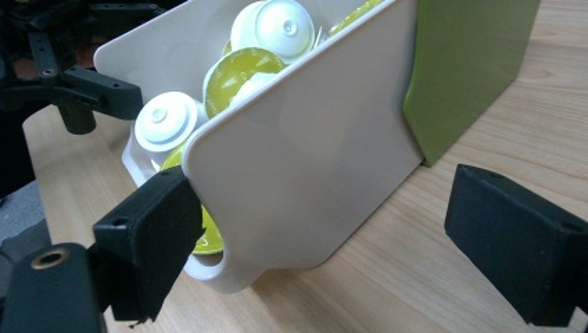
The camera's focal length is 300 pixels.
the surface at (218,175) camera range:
89mm
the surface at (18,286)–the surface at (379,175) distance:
147mm
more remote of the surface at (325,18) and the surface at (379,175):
The surface at (325,18)
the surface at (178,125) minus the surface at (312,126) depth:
50mm
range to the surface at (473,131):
206mm
